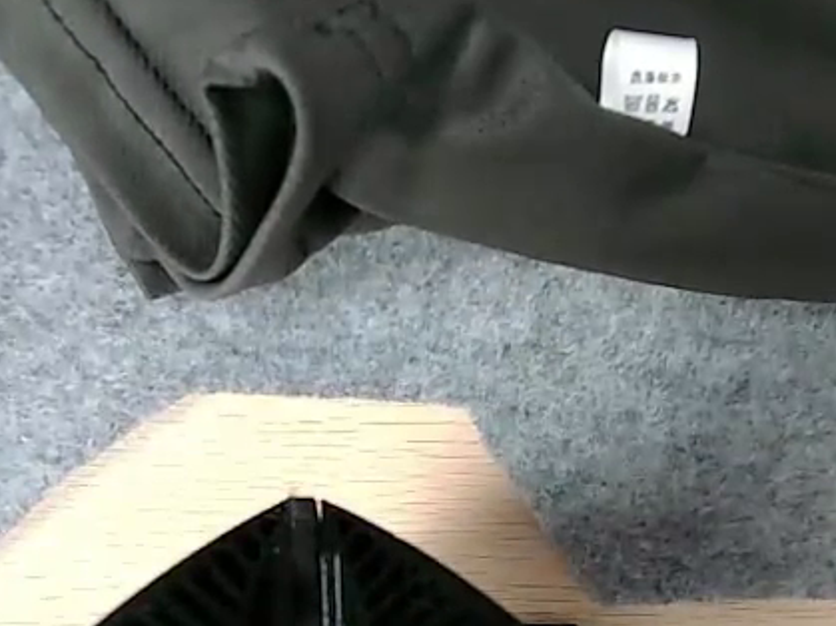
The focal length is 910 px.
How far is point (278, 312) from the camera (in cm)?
18.1
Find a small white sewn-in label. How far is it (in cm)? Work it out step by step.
Position in the image: (647, 68)
Endpoints: (604, 75), (695, 87)
Size in the image = √((695 − 604)² + (87 − 75)²) = 92 px
Actual size ≈ 1.7 cm
Distance = focal length × actual size ÷ size in the image = 910 × 1.7 ÷ 92 = 16.8 cm
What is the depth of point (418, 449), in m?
0.196
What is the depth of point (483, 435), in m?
0.195
